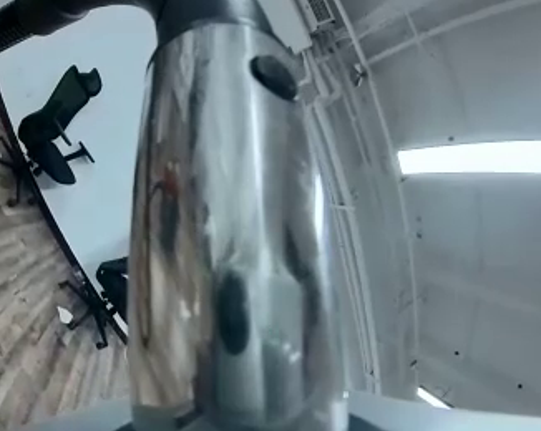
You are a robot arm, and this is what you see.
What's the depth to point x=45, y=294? 1.30 m.
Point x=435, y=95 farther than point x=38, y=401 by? 1.42 m.
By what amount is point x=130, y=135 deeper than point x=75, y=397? 1.18 m.
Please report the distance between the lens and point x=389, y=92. 2.51 m.
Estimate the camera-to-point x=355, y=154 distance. 2.94 m.
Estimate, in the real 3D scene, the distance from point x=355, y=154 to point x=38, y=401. 3.47 m.
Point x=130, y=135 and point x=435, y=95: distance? 2.88 m.
